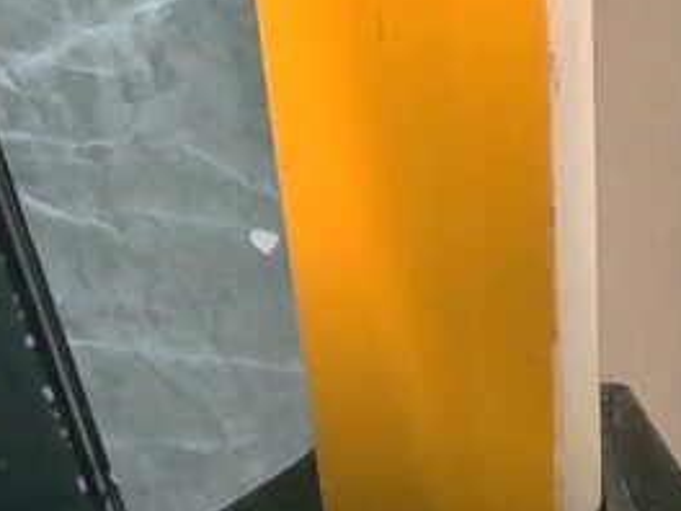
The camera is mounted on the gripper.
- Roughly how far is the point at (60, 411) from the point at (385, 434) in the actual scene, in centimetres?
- 34.6 centimetres
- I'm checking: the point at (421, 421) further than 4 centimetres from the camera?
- yes
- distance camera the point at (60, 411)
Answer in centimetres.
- Approximately 41.4 centimetres.
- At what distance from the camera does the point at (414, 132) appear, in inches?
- 3.0 inches.
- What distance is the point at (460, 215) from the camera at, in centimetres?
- Looks like 7.7 centimetres.
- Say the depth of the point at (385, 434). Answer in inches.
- The point at (385, 434) sits about 3.4 inches away.
